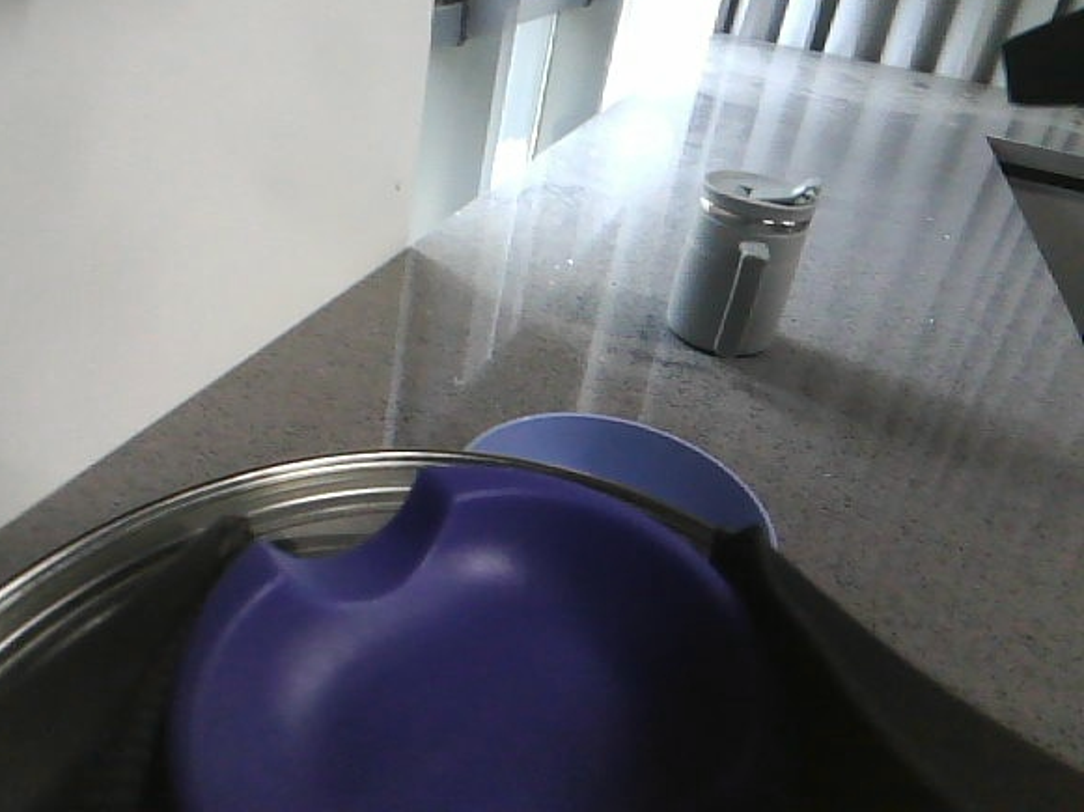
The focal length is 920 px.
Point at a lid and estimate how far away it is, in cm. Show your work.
Position in the image: (754, 196)
Edge pixels: (703, 191), (815, 202)
Apparent span = √((815 - 703)² + (202 - 191)²) = 113 px
Physical span ≈ 7.9 cm
Depth = focal length × physical span / apparent span = 920 × 7.9 / 113 = 64.3 cm
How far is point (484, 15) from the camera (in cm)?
152.0
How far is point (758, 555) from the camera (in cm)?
9.6
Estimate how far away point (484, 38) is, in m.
1.534
